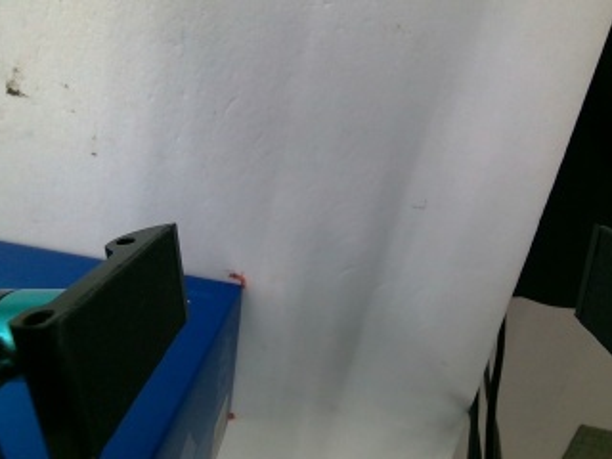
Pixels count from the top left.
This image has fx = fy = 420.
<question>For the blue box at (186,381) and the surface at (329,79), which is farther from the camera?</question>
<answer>the surface at (329,79)</answer>
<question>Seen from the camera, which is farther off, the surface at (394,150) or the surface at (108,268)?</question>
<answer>the surface at (394,150)</answer>
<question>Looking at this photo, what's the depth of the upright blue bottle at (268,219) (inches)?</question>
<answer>I can't answer that: there isn't an upright blue bottle in the photo.</answer>
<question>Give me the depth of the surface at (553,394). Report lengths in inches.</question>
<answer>37.7 inches</answer>
